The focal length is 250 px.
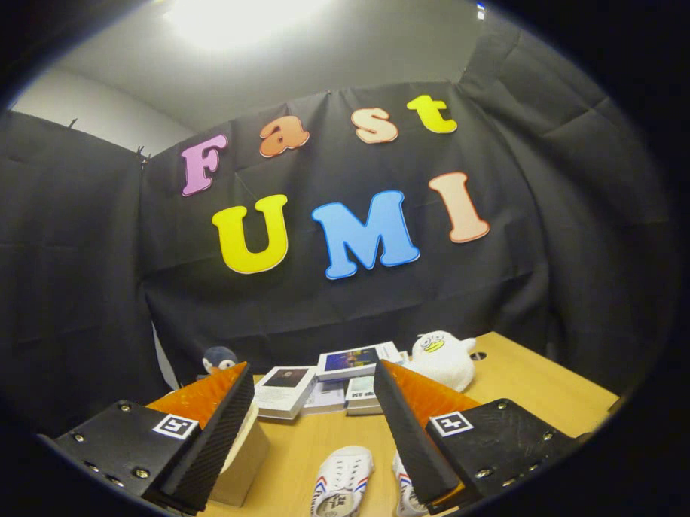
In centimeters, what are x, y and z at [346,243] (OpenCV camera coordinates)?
(0.5, -6.5, 92.8)

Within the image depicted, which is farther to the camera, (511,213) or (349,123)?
(349,123)

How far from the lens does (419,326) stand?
873 mm

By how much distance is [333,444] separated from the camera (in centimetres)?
37.8

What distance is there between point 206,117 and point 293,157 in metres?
2.59

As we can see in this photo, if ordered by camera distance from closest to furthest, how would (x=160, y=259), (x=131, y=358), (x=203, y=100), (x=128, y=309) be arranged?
(x=131, y=358)
(x=128, y=309)
(x=160, y=259)
(x=203, y=100)

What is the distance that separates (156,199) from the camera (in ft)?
3.34

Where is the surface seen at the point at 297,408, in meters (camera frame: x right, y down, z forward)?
(-0.104, 0.424, 0.496)

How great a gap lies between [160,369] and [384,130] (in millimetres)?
1682

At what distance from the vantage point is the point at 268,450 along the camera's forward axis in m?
0.35

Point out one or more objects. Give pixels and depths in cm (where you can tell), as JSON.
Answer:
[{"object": "white plush toy", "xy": [444, 356], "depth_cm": 49.8}, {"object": "small dark plush toy", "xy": [219, 358], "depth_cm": 56.9}, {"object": "wooden table", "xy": [533, 387]}, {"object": "pale storage box", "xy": [240, 458]}]

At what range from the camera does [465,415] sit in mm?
68

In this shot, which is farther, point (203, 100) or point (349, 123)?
point (203, 100)

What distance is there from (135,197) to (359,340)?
142.6 centimetres

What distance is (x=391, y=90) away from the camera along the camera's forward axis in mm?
951

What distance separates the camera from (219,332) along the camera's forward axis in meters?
0.94

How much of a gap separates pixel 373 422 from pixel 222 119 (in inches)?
142.06

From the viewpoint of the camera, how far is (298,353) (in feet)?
3.00
